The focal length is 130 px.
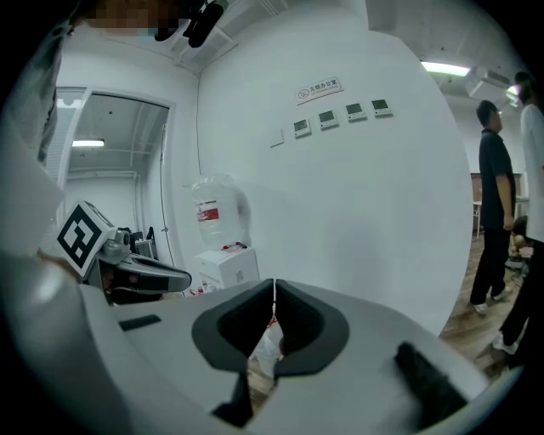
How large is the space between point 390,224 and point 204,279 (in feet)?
3.443

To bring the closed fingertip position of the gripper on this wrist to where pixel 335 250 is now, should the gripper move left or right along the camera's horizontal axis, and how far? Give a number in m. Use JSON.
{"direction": "right", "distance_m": 0.307}

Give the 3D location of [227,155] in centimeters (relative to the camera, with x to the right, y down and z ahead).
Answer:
(-34.7, -46.5, 88.1)

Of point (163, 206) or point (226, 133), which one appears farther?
point (163, 206)

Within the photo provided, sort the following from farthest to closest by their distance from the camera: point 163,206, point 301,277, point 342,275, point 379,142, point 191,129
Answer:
point 191,129 > point 163,206 > point 301,277 > point 342,275 > point 379,142

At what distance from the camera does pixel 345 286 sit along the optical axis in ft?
1.862

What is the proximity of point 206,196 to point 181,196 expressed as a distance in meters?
0.693

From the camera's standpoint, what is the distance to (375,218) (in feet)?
1.567

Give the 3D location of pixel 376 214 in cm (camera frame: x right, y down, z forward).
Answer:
(44.9, -1.4, 47.2)

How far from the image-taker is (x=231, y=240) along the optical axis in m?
0.725

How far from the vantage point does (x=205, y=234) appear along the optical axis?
0.690 metres

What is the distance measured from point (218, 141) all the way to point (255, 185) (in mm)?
560

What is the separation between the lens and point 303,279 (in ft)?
2.246

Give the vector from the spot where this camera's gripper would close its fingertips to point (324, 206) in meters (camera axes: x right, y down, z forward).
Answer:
(0.249, -0.105, 0.483)

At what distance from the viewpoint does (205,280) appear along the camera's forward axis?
709 mm

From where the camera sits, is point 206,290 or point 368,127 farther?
point 206,290

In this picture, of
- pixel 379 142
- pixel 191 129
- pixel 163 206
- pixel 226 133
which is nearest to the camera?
pixel 379 142

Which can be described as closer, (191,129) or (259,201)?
(259,201)

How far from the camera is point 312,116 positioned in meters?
0.551

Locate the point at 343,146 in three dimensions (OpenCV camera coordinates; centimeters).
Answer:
(32.3, -32.8, 50.5)

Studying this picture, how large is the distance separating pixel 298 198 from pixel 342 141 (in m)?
0.351

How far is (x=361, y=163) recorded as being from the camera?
479 mm

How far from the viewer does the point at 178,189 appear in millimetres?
1067

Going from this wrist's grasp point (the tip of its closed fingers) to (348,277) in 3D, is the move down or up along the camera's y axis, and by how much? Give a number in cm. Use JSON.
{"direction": "down", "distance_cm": 24.6}

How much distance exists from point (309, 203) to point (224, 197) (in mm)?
465

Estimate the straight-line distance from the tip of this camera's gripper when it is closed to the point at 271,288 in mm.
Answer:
12

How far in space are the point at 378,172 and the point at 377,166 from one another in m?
0.026
